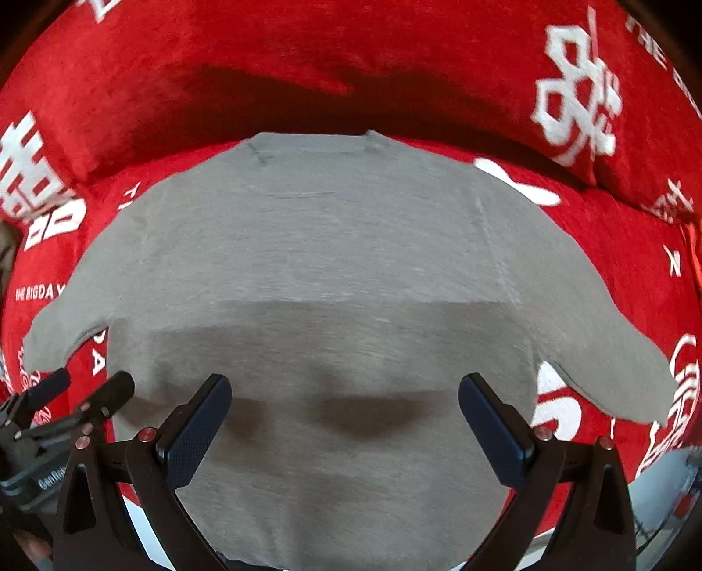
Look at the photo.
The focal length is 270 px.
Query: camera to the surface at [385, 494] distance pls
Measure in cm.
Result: About 15.6 cm from the camera.
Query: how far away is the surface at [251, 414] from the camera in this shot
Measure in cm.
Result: 17.8 cm from the camera.
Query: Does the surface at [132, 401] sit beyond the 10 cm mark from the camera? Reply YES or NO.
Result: YES
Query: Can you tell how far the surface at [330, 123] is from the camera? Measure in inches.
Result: About 9.4 in from the camera.
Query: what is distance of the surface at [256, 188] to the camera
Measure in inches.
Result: The depth is 9.3 in.
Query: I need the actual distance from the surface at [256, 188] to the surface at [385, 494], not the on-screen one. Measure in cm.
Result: Looks like 28.4 cm.
